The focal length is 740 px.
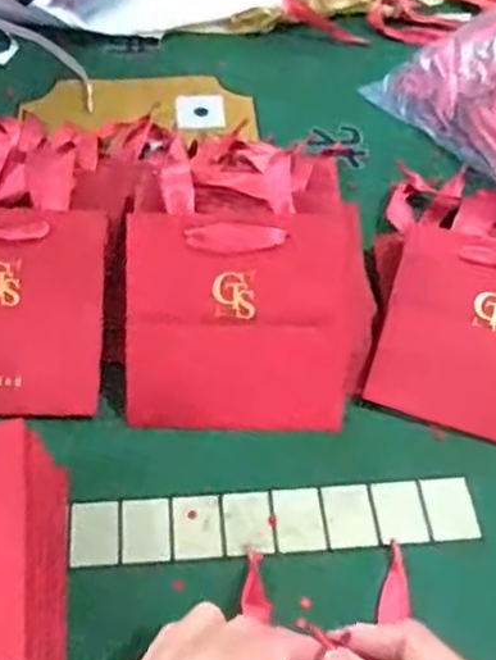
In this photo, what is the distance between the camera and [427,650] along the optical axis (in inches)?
13.64

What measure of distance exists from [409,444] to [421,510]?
0.043m

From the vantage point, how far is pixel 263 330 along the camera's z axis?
1.582ft

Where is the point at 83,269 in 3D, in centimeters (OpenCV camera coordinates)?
(-11.1, -4.1, 49.5)

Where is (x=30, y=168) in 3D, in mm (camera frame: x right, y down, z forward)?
(-157, -117, 526)

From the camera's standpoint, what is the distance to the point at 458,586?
439 mm

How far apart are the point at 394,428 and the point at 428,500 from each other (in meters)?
0.049

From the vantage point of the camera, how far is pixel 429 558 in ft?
1.466

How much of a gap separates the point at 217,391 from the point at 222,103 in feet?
1.041

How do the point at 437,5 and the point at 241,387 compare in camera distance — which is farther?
the point at 437,5

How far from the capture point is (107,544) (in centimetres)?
44.0

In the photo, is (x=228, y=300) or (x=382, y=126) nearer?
(x=228, y=300)

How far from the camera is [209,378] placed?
48.2cm

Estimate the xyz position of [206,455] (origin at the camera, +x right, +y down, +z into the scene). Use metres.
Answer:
(-0.027, 0.081, 0.478)

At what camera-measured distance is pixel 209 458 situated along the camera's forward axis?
47.7 centimetres

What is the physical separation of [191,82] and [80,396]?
34.8 cm

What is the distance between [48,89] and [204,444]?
38.5 cm

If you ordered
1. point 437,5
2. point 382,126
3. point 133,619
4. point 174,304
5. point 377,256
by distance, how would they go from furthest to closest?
point 437,5 > point 382,126 > point 377,256 > point 174,304 > point 133,619

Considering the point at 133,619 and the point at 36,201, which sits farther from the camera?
the point at 36,201

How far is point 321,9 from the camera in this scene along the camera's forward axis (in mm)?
752

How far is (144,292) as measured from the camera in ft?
1.548

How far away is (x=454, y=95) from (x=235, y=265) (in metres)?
0.290

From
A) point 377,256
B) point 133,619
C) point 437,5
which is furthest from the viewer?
point 437,5
